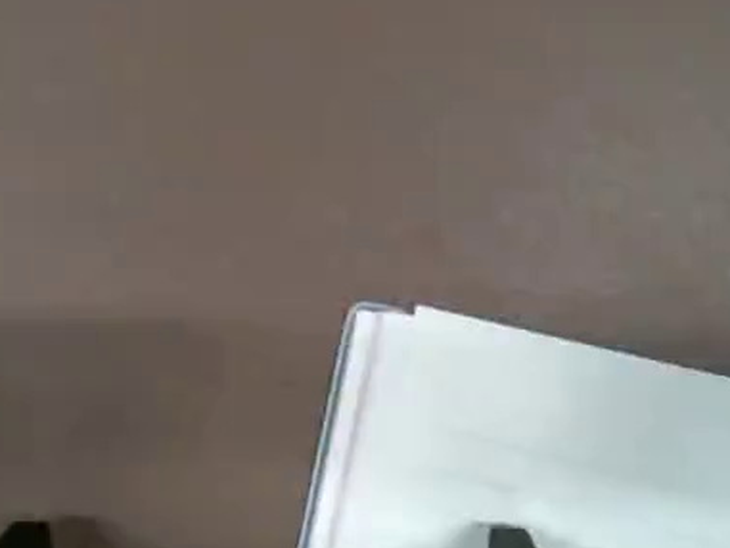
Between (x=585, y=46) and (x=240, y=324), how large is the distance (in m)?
0.090

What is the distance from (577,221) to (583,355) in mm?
28

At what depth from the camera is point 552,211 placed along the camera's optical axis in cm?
15.4

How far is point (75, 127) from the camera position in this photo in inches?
5.90

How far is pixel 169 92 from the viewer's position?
0.151 metres

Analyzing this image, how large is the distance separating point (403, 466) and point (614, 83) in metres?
0.088

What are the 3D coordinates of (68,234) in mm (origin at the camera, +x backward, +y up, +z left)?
(-149, 8, 61)

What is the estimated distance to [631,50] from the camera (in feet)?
0.513

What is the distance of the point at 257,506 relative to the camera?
0.149 metres

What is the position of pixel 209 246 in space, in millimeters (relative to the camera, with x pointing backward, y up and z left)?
(-150, 6, 32)

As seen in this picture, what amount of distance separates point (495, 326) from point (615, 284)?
0.094 feet

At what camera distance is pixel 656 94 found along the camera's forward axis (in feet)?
0.512

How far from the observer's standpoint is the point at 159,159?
5.93 inches

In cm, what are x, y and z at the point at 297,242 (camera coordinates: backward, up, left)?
(-15.1, 0.6, 1.4)

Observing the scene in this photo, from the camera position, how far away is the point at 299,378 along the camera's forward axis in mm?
150

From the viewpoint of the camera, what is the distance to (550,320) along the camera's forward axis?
0.502ft

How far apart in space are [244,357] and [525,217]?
6.4 centimetres
